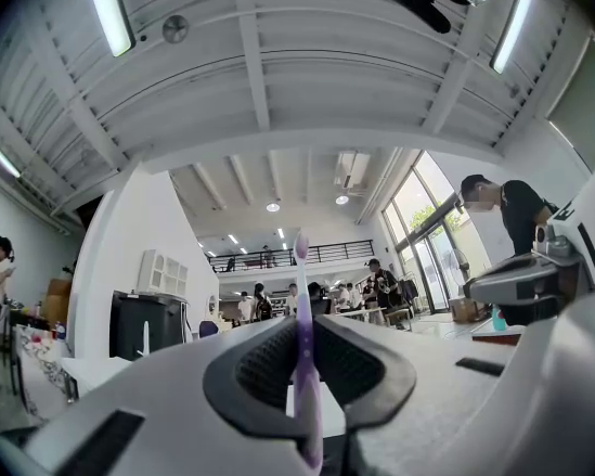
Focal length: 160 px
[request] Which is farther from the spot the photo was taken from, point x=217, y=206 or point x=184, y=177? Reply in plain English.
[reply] Of point x=217, y=206 and point x=184, y=177, the more distant from the viewpoint is point x=217, y=206.
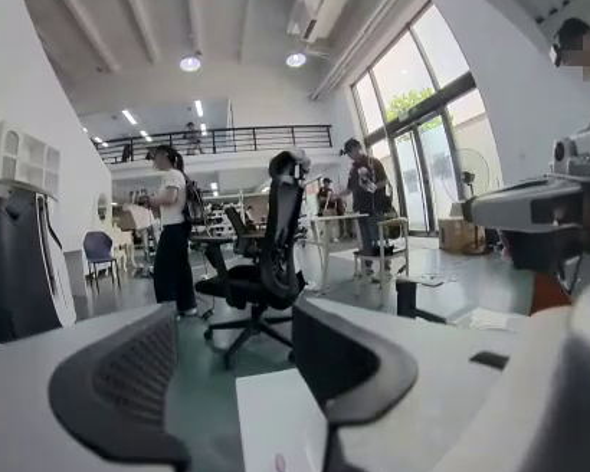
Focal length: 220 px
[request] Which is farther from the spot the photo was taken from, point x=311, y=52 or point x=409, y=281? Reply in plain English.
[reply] Of point x=311, y=52 and point x=409, y=281, the more distant from the viewpoint is point x=311, y=52.
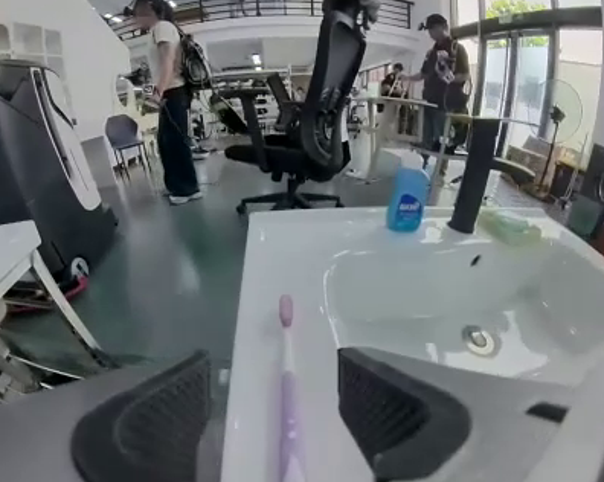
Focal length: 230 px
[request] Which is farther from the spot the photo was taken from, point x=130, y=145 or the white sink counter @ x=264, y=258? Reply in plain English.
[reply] Of point x=130, y=145 and the white sink counter @ x=264, y=258, the more distant from the viewpoint is point x=130, y=145.
